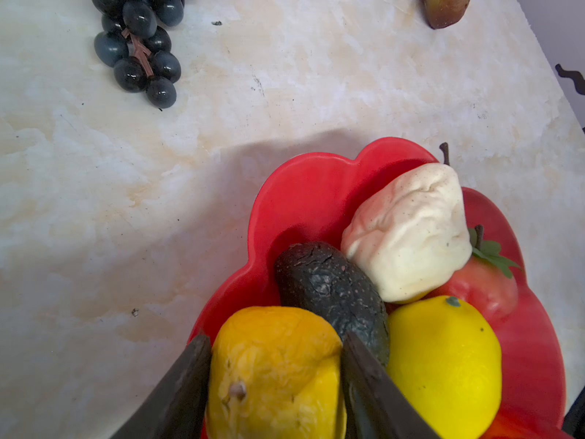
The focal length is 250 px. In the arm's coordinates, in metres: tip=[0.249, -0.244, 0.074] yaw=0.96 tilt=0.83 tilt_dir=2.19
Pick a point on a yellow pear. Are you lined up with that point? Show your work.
Yellow pear: pixel (271, 372)
Spot straight below the gripper: (272, 349)
Offset right in the picture ≈ -0.007 m
Offset up in the picture ≈ -0.002 m
Picture right, in the arm's axes = (cos(yaw), sin(yaw)) = (cos(0.96), sin(0.96)) = (0.574, 0.819)
Picture up, in the arm's axes = (-sin(yaw), cos(yaw)) = (-0.819, 0.574)
Move = offset right × picture right + offset up × picture up = -0.007 × (0.574, 0.819) + (-0.002) × (-0.819, 0.574) = (-0.002, -0.007) m
Target = tip + move = (0.249, -0.244) + (-0.002, -0.007) = (0.247, -0.251) m
Length of the move = √((-0.002)² + (-0.007)²) = 0.007 m
Lined up (within 0.02 m)? 0.007 < 0.02, so yes
